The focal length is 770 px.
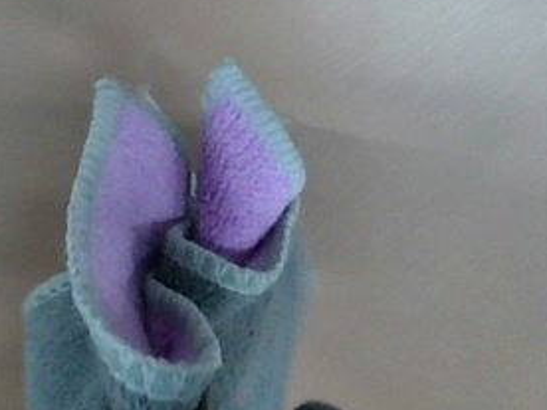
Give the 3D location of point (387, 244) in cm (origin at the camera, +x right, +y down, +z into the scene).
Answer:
(3.8, 1.3, 26.6)

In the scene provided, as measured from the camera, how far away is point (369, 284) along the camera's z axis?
0.270m

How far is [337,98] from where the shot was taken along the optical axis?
25.3 cm

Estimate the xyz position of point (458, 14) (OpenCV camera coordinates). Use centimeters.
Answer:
(6.0, -6.1, 24.6)

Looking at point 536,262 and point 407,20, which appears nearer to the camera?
point 407,20

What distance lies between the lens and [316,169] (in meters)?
0.260

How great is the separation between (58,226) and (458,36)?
0.150 metres

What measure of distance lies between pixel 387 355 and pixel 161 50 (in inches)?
5.13

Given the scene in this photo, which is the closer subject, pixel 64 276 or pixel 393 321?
pixel 64 276

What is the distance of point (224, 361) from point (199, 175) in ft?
0.138

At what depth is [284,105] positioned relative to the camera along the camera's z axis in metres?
0.254

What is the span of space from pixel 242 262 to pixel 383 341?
0.396 feet

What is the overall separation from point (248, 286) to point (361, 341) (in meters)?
0.129

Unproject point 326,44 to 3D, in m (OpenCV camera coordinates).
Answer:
(0.017, -0.053, 0.248)

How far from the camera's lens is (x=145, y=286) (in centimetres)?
15.1

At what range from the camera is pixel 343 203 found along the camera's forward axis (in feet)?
0.861

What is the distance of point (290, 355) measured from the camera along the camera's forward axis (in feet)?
0.904

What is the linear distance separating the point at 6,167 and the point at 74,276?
0.487ft

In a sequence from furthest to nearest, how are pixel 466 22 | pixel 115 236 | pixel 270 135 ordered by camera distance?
pixel 466 22
pixel 270 135
pixel 115 236

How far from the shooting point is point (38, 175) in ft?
0.862

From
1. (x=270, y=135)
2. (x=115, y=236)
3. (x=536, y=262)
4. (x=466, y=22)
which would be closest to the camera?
(x=115, y=236)

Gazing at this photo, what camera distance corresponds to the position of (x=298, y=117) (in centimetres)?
25.5
